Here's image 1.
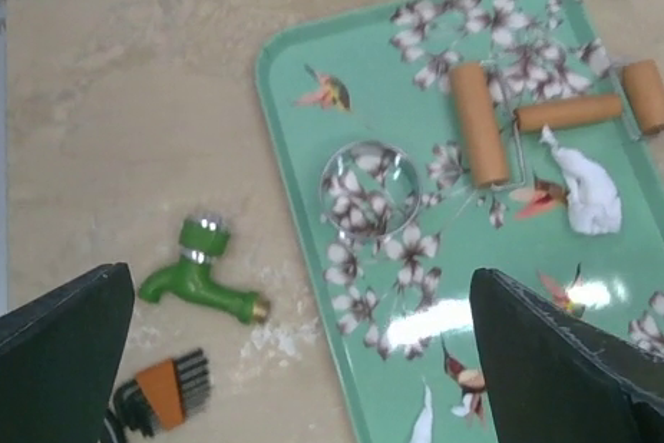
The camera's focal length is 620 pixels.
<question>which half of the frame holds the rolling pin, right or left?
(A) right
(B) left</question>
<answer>(A)</answer>
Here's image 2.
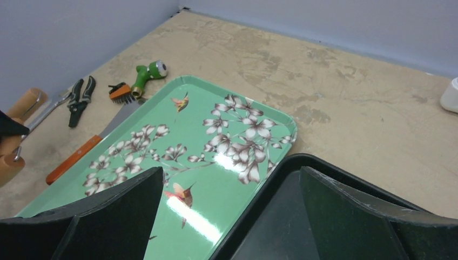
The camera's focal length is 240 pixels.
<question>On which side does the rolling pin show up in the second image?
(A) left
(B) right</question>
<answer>(A)</answer>
